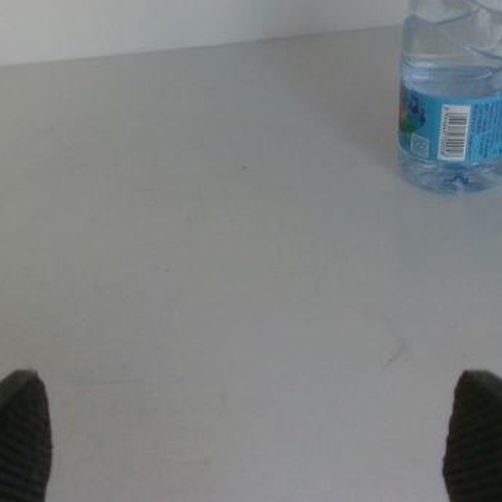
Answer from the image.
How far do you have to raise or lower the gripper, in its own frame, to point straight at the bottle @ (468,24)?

Up 5.5 cm.

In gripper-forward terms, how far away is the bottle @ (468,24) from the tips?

About 24.1 cm.

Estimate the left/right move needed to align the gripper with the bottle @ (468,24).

Right 11.6 cm.

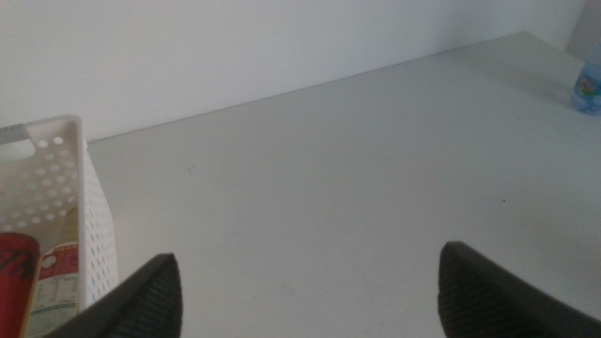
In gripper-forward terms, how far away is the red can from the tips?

About 27.1 cm.

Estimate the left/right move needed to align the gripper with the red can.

Left 28.4 cm.

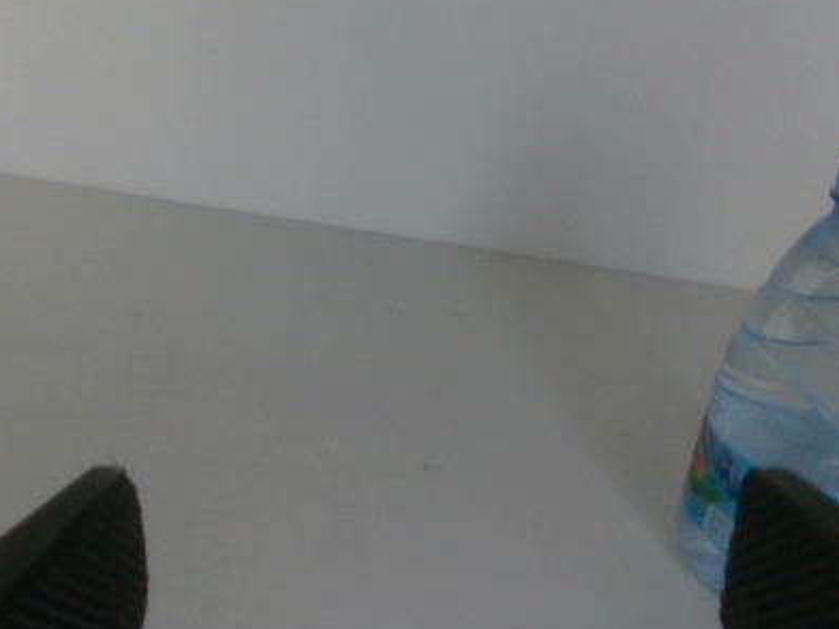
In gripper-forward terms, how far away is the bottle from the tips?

About 17.1 cm.

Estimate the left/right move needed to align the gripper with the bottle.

Right 12.7 cm.

